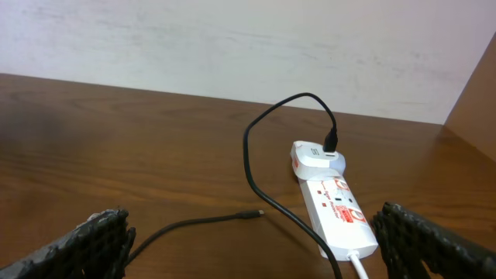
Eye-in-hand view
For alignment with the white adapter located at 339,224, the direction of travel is right.
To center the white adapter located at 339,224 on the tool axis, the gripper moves 0.107 m to the right and 0.138 m down.
